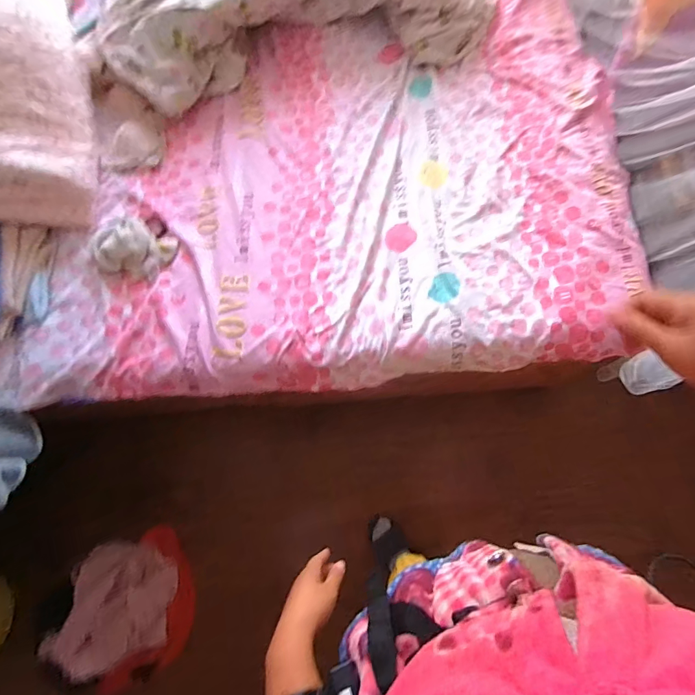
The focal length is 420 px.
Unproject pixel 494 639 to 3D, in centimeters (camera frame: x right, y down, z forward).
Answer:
(10.7, 21.0, 28.9)

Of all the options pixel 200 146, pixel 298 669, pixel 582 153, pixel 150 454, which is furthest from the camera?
pixel 150 454

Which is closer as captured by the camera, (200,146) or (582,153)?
(582,153)

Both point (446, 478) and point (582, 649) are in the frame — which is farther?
point (446, 478)

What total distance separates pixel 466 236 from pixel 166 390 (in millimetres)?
828

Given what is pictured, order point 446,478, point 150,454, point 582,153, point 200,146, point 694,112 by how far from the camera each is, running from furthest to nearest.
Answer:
point 150,454 > point 446,478 > point 200,146 > point 582,153 > point 694,112

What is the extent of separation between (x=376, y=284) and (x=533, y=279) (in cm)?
38.1

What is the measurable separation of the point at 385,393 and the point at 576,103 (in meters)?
1.06

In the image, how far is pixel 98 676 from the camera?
131.0cm

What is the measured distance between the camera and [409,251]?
1.04 meters

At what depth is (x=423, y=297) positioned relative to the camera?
99.0 cm

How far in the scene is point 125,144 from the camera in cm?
124.4

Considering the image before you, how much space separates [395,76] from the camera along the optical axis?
1.22 meters

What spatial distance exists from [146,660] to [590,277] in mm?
1701

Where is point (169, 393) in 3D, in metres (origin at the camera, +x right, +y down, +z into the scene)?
(-0.418, 0.109, 1.047)

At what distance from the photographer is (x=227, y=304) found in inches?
41.70

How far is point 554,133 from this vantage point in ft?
3.60

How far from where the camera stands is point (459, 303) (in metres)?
0.97

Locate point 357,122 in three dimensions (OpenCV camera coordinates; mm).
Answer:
(36, -640, 1200)

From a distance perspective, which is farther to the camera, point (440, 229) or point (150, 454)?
point (150, 454)

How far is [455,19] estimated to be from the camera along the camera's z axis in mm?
1161

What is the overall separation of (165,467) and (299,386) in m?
0.97

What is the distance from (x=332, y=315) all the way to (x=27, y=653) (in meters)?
1.69
